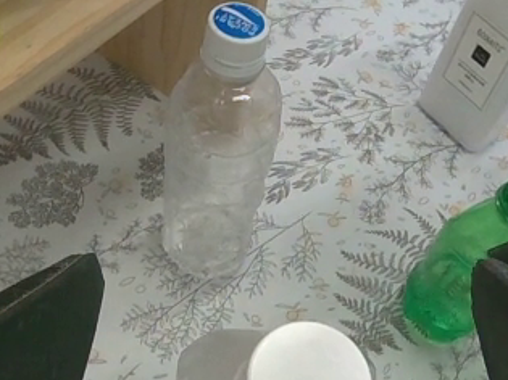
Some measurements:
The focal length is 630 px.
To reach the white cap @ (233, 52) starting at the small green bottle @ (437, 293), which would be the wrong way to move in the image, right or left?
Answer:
right
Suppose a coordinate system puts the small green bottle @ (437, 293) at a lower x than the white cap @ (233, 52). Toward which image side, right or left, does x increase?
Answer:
left
